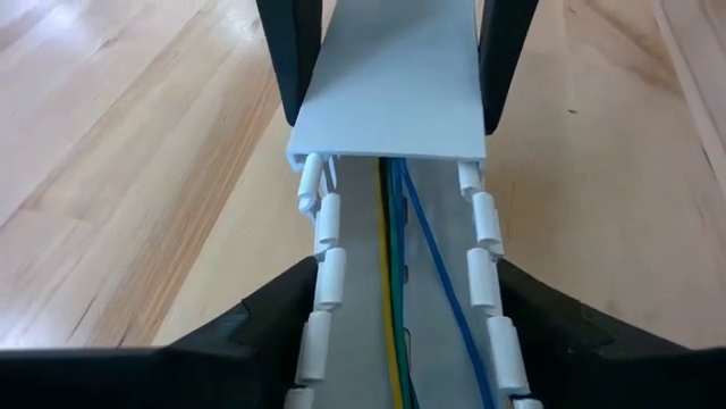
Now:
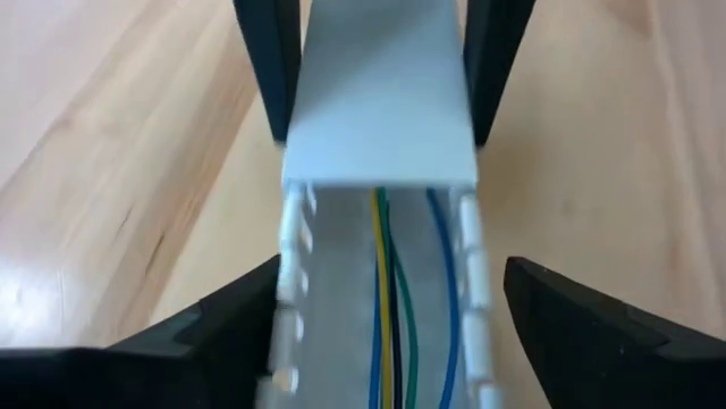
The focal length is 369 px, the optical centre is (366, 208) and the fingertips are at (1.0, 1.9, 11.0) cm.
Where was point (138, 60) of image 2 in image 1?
[124, 128]
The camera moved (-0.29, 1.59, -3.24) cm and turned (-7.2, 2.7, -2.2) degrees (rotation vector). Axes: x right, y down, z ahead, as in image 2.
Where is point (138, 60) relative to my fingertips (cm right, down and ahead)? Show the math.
Match in image 1: (124, 128)
Lens distortion: small
Corrected for the turn = (124, 128) rotated by (7.2, -2.7, 2.2) degrees = (93, 64)
Disparity in x = 93 − 138 = -45 px
Pixels from centre = 93 − 366 = -273 px
Depth = (focal length × move right − pixels from centre × move ahead) ÷ disparity = (369 × (-0.29) − (-273) × (-3.24)) ÷ (-45) = (-107.01 − 884.52) ÷ (-45) = -991.53 ÷ (-45) = 22.0 cm
Right of the camera ≈ -13.8 cm
Down from the camera ≈ -8.9 cm
Offset = (right, down, depth) − fingertips = (-13.8, -8.9, 22.0) − (1.0, 1.9, 11.0) = (-14.8, -10.8, 11.0) cm
Is that point where the fingertips would close? no
